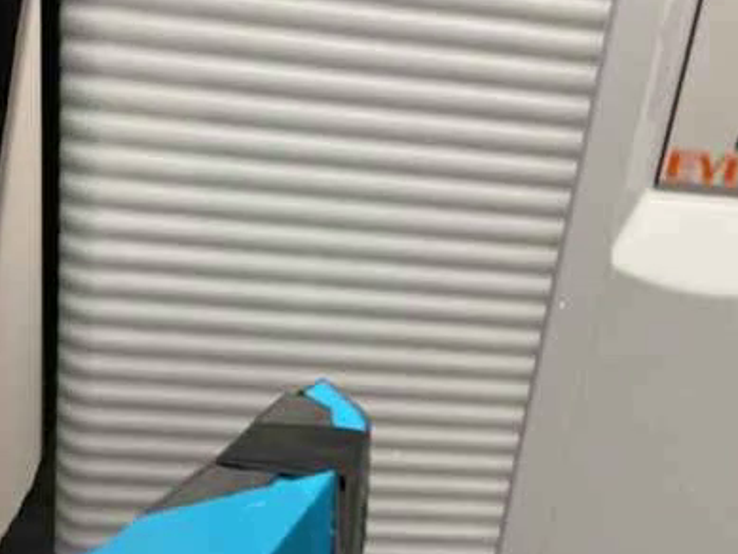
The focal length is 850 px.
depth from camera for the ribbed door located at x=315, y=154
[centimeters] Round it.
20 cm.
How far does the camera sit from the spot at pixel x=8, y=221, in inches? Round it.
34 in.
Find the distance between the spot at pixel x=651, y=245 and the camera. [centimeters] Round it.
22 cm.
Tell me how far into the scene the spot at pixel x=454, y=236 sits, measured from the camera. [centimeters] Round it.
21 cm.
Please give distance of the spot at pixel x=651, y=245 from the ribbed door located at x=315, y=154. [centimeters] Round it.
9 cm.
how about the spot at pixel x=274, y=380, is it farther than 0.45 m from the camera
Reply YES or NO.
NO.
